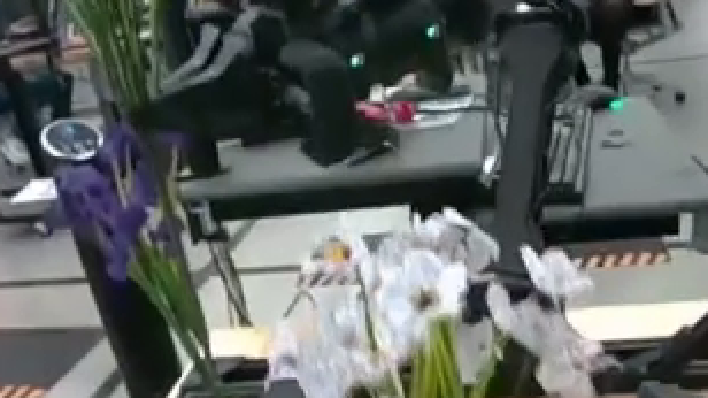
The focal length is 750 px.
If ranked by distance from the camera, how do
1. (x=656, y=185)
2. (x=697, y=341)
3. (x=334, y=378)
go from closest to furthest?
(x=334, y=378)
(x=697, y=341)
(x=656, y=185)

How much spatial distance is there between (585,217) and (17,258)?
338.7 centimetres

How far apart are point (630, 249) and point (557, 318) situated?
78.8cm

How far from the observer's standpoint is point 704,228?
101.1 cm

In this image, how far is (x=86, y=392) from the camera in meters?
2.481

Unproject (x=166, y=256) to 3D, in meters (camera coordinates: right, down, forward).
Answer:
(-0.151, 0.048, 0.616)

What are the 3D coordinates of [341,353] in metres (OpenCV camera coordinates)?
(-0.004, 0.058, 0.278)

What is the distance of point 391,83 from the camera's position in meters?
0.490

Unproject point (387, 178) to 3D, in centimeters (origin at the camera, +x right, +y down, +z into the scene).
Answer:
(4.8, -2.7, 104.3)

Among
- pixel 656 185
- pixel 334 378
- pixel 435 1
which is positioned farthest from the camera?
pixel 656 185

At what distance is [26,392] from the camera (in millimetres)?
2545

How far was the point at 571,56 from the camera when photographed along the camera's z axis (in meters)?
0.716

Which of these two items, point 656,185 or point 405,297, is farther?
point 656,185

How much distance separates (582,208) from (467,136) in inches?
8.59

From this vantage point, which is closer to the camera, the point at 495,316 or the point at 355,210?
the point at 495,316

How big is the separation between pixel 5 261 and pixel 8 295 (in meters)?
0.458

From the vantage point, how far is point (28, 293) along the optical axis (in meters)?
3.334

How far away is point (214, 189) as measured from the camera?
3.610 ft

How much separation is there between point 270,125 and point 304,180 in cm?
62.4

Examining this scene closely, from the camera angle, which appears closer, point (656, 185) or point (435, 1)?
point (435, 1)

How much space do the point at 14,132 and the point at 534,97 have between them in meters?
4.103

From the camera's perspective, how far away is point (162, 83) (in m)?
0.455

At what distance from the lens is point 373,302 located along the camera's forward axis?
0.938ft
